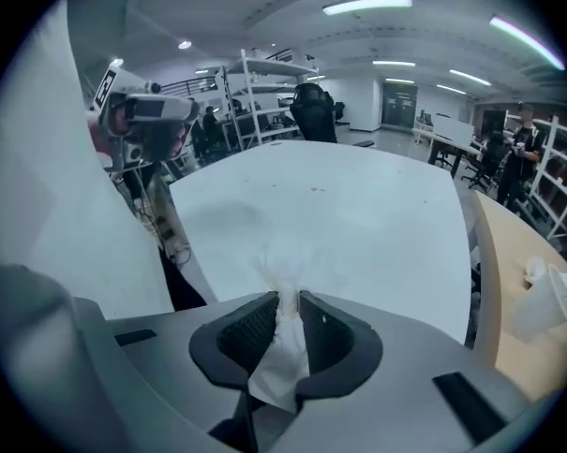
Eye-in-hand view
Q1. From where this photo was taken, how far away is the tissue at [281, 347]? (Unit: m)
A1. 0.100m

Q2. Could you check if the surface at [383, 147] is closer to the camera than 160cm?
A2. nope

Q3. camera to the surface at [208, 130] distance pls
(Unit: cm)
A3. 292.6cm

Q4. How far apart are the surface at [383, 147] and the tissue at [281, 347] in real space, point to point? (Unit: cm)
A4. 441.6cm

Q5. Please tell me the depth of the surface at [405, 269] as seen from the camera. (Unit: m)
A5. 0.117m

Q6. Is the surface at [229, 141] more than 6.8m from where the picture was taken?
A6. nope

